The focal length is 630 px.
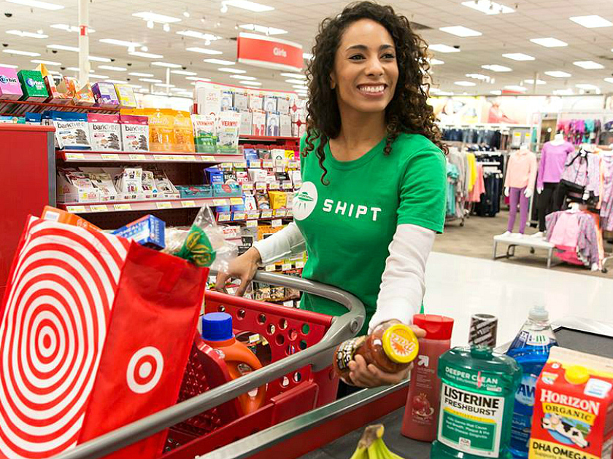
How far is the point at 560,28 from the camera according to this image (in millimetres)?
13429

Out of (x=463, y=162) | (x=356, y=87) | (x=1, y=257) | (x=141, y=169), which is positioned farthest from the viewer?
(x=463, y=162)

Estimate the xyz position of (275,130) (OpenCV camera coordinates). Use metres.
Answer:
(-0.28, -0.88, 5.56)

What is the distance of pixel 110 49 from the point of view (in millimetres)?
18343

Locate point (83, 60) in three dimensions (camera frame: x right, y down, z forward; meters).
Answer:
(-2.20, -1.68, 6.13)

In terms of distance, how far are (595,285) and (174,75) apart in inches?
812

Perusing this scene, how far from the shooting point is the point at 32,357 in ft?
3.24

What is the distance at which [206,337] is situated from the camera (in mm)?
1328

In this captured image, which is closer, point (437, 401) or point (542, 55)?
point (437, 401)

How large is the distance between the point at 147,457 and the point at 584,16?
13353mm

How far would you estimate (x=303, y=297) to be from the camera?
1749 mm

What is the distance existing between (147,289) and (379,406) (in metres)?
0.50

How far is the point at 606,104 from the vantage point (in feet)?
60.6

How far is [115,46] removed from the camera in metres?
17.9

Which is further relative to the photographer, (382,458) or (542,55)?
(542,55)

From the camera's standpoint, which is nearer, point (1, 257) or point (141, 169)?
point (1, 257)

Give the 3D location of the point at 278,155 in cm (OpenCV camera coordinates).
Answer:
(-24, -63, 534)

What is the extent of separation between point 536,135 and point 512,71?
1035 centimetres

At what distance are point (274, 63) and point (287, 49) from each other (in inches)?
24.0

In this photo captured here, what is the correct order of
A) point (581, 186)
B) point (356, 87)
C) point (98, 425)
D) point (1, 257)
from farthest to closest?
point (581, 186), point (1, 257), point (356, 87), point (98, 425)

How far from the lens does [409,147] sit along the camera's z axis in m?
1.45

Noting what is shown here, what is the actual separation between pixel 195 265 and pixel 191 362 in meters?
0.41

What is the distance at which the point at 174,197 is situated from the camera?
4.10m
